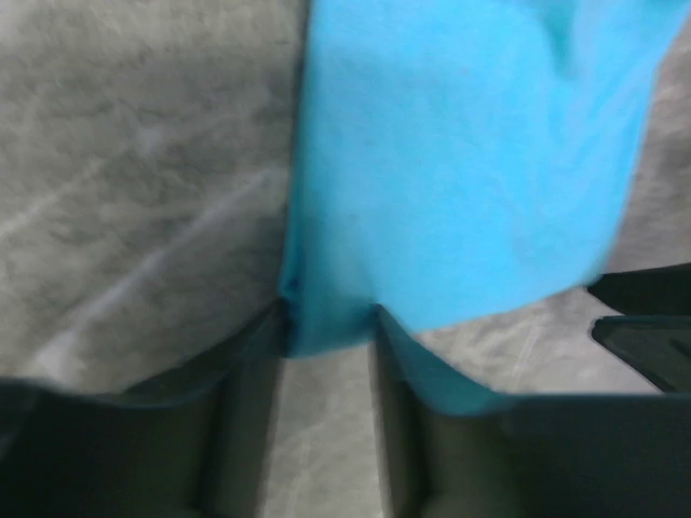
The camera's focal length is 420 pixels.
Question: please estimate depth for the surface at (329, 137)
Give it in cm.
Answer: Approx. 13.3 centimeters.

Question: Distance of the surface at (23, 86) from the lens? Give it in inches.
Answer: Approx. 3.7 inches.

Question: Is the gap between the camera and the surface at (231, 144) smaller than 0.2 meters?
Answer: Yes.

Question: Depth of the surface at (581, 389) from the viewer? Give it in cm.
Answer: Approx. 35.4 centimeters.

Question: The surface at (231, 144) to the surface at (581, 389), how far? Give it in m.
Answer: Approx. 0.357 meters.

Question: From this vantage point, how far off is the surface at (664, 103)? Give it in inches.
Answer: Approx. 11.1 inches.

